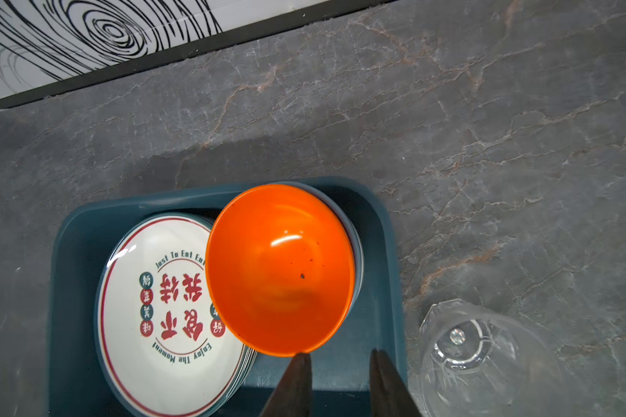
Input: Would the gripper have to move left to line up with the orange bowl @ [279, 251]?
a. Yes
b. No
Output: a
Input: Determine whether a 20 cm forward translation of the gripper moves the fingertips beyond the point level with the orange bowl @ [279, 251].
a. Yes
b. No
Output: a
